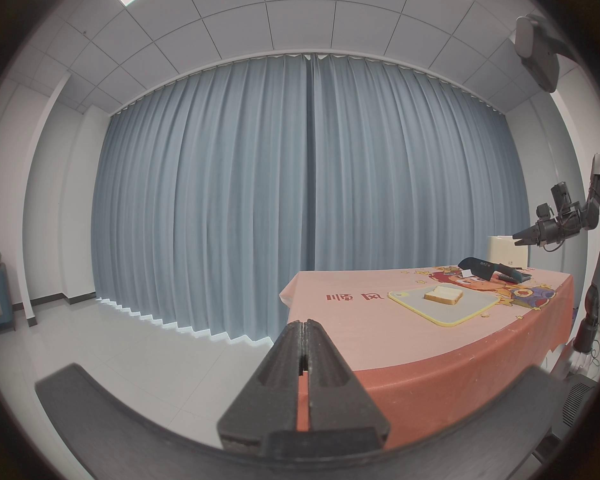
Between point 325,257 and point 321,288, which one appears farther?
point 325,257

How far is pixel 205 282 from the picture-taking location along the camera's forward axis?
1226mm

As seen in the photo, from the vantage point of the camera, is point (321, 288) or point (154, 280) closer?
point (321, 288)

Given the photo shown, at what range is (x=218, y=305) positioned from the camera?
1.26 metres

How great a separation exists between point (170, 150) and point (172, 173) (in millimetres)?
258

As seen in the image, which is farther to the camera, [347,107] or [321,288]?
[347,107]

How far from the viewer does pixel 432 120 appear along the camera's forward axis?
109.9 centimetres

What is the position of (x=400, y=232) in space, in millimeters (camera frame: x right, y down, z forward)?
(779, -60, 1169)

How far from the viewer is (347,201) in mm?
1171

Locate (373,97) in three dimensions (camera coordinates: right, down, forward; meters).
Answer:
(0.666, -1.289, 1.140)

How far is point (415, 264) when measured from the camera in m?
1.17

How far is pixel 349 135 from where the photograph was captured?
3.804ft

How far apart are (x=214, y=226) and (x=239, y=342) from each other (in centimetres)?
98.6

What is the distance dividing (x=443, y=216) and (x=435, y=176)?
34.5 cm

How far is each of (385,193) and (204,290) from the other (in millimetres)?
1647

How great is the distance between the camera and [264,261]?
1218mm

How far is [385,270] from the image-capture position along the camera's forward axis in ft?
2.23

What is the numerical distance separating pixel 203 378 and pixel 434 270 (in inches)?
56.38

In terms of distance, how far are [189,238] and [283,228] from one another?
2.622 ft

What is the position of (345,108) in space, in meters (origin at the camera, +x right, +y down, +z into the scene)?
(0.382, -1.107, 1.146)

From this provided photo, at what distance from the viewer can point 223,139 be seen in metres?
1.21
